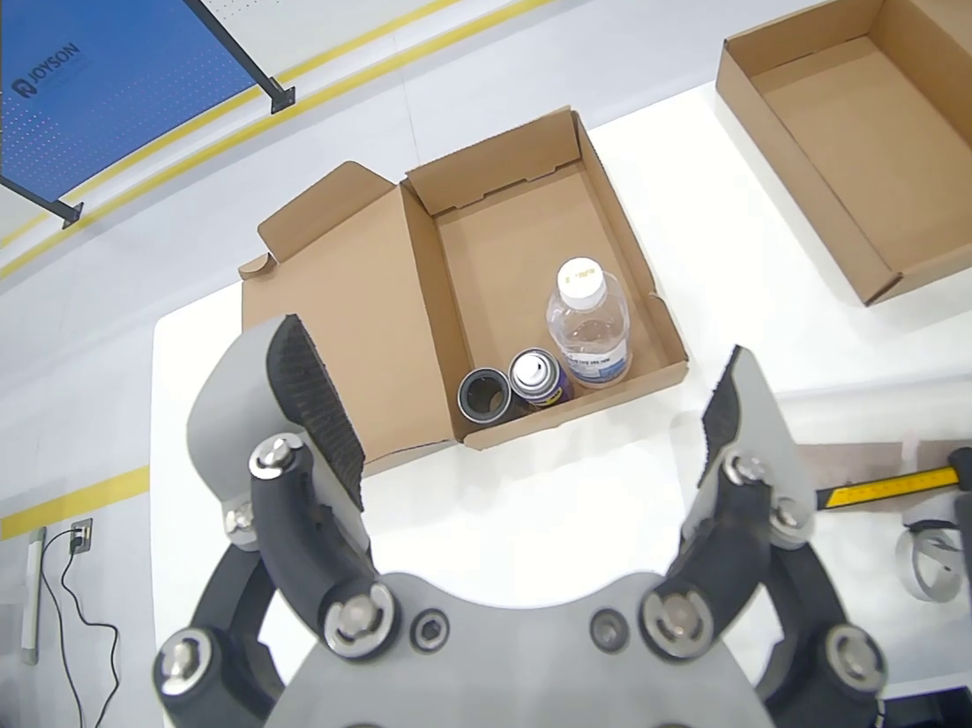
the spray can at (539,379) how wide
Options: 4.1 cm | 2.8 cm | 2.0 cm | 6.0 cm
4.1 cm
Please report the distance between the lens and the cardboard box at (938,117).
Options: 28.0 cm | 17.9 cm | 43.7 cm | 11.5 cm
43.7 cm
Need depth of the spray can at (539,379) from the camera.
Options: 19.9 cm | 6.8 cm | 34.0 cm | 11.7 cm
34.0 cm
Need depth of the bottle at (589,321) from the camera.
Options: 29.4 cm | 13.5 cm
29.4 cm
